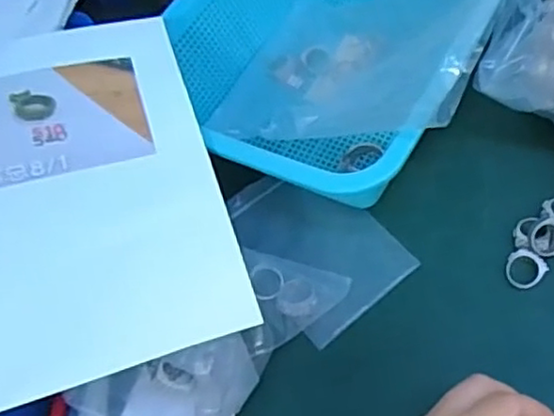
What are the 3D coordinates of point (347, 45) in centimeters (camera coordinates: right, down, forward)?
(5.5, -12.0, 48.9)

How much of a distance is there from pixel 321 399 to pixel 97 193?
0.161 m

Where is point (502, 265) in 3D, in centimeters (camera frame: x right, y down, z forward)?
(13.7, 3.5, 37.4)

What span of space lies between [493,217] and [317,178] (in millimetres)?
116

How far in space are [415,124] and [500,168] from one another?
84mm

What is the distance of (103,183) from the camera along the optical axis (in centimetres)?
36.7

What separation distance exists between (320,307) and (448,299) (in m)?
0.077

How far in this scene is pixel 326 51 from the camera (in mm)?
488

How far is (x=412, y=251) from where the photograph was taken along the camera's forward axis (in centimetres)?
40.0

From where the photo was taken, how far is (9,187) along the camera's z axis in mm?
367

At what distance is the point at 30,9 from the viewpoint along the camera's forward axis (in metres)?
0.436

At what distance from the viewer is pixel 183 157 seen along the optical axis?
37.3 centimetres

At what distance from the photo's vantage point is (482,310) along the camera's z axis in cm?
36.6

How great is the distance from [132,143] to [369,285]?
15.4cm

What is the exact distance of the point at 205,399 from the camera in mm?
331

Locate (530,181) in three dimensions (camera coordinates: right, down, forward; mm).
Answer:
(163, -18, 396)

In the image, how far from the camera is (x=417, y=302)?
1.257 ft
